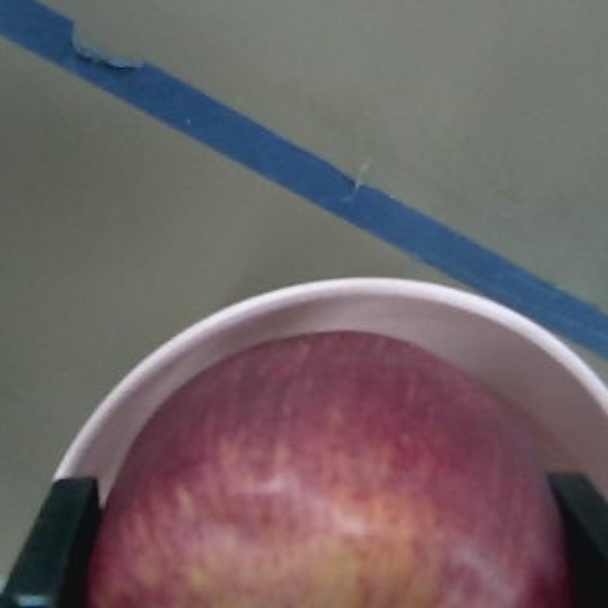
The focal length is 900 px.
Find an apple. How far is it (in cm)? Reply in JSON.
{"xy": [328, 580], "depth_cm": 11.7}
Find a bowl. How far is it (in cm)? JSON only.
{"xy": [585, 435], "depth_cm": 22.1}
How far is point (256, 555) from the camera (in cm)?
11.8
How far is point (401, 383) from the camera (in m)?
0.14
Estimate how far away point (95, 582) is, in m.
0.13
